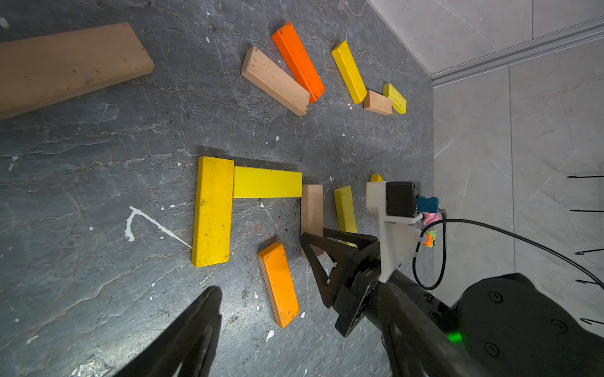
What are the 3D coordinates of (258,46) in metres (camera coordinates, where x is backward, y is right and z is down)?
(-0.239, -0.048, -0.143)

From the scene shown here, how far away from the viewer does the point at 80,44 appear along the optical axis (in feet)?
0.439

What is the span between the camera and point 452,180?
2.264ft

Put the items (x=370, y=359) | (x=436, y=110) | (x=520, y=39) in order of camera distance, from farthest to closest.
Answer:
(x=436, y=110) > (x=520, y=39) > (x=370, y=359)

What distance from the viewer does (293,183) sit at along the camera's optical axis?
0.252m

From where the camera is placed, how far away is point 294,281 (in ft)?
0.879

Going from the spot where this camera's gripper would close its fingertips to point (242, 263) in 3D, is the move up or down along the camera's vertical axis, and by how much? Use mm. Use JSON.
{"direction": "down", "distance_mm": 31}

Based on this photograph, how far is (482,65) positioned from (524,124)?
201 millimetres

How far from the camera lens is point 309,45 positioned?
0.296 meters

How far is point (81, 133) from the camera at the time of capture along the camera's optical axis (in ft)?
0.472

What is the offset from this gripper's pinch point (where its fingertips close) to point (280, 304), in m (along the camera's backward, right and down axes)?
(-0.141, -0.023, 0.080)

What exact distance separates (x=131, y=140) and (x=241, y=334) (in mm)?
199

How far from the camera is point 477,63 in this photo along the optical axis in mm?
633

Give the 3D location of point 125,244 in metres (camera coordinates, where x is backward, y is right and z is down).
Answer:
(-0.158, -0.132, 0.046)

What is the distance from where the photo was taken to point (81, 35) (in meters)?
0.135

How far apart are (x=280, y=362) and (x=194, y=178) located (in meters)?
0.226

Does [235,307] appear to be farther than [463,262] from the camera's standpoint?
No

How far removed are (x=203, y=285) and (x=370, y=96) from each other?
1.203ft

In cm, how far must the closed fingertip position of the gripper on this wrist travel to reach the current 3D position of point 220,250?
12.0

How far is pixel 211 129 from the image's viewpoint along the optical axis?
0.202 metres

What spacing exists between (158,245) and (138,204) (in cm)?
3.5

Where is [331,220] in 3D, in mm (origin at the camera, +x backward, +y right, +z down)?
(-322, 47, 57)

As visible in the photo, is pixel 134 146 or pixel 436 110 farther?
pixel 436 110

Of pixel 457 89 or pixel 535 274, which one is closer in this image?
pixel 535 274

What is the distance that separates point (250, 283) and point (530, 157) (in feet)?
2.527

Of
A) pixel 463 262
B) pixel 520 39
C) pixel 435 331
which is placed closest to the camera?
pixel 435 331

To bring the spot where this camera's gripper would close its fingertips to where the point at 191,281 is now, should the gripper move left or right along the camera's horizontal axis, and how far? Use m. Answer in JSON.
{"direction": "left", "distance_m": 0.097}
